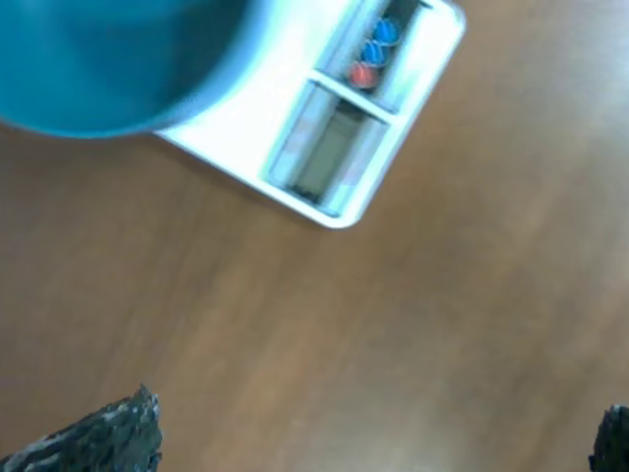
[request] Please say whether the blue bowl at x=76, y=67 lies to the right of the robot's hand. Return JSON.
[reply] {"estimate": false}
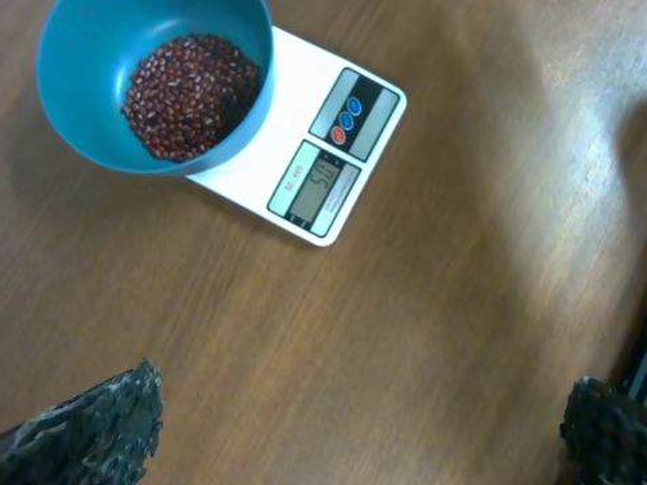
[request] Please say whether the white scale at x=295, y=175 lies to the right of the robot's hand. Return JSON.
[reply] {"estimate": false}
